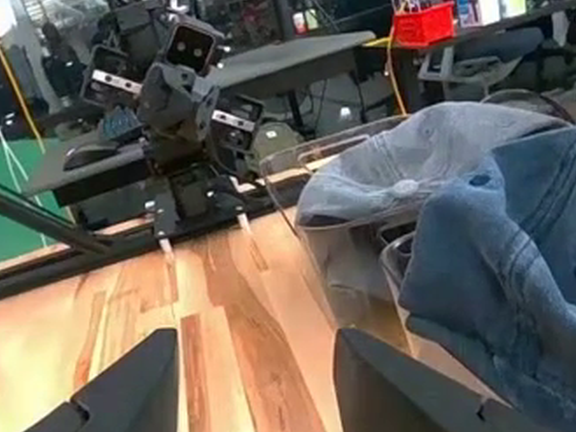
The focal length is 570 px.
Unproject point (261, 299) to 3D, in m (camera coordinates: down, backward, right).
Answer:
(0.082, -0.550, -0.027)

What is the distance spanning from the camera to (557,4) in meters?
2.51

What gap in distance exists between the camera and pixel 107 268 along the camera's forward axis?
74.3cm

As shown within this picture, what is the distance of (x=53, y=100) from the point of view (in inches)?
140.09

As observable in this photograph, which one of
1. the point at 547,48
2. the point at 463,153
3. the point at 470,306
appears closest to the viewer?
the point at 470,306

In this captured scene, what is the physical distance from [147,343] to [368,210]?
312mm

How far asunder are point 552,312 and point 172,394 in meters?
0.17

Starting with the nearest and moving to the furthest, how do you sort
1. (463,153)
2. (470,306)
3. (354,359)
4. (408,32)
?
(354,359), (470,306), (463,153), (408,32)

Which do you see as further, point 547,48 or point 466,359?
point 547,48

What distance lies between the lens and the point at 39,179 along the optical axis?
3.881ft

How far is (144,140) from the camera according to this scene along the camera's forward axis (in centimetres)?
71.8

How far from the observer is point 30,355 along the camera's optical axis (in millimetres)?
556

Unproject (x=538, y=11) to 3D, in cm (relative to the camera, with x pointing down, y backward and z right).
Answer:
(-81.7, -247.1, 98.9)

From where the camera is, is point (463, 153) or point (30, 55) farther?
point (30, 55)

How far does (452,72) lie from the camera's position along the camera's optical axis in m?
3.42

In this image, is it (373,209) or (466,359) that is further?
(373,209)

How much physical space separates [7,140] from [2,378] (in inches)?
137.34

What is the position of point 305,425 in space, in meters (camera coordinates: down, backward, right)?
(0.137, -0.366, 0.011)

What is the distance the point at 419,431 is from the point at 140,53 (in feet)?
1.98

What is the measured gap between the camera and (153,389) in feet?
0.24

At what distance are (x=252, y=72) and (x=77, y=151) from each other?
1.372 ft

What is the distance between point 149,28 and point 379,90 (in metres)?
2.98

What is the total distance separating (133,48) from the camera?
610mm
